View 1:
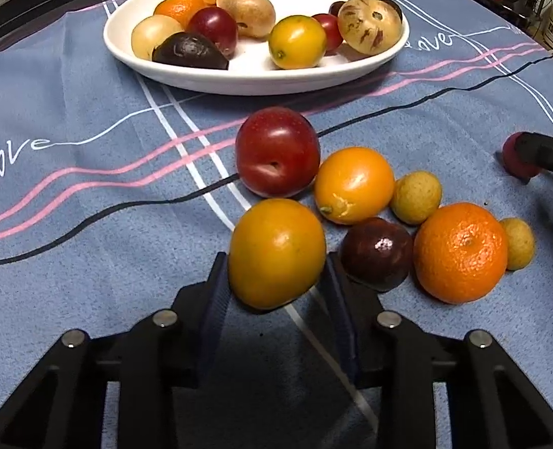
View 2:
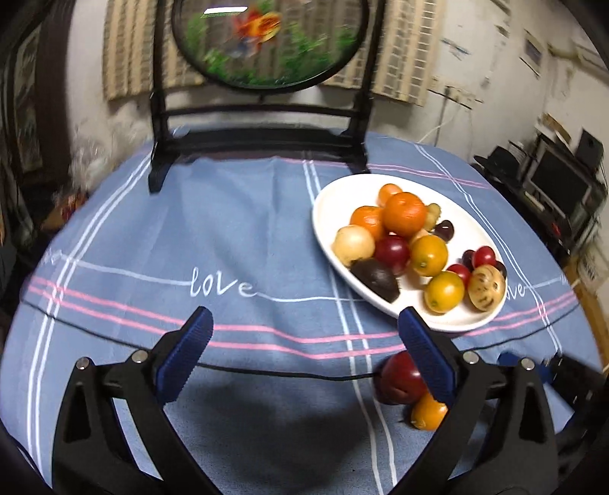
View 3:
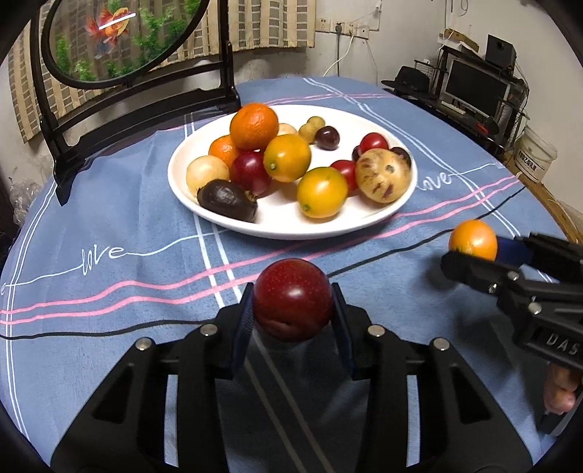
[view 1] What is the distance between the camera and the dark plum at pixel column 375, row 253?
Roughly 119 mm.
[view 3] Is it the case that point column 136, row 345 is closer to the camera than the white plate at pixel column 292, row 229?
Yes.
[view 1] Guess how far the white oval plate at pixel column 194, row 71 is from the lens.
Roughly 145 mm.
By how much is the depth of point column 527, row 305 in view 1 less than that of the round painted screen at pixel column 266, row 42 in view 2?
123 mm.
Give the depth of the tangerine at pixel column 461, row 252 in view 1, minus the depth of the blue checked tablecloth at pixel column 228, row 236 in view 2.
-128 mm.
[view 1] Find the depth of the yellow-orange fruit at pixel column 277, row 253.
Roughly 105 mm.
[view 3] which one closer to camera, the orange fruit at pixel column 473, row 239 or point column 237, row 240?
The orange fruit at pixel column 473, row 239.
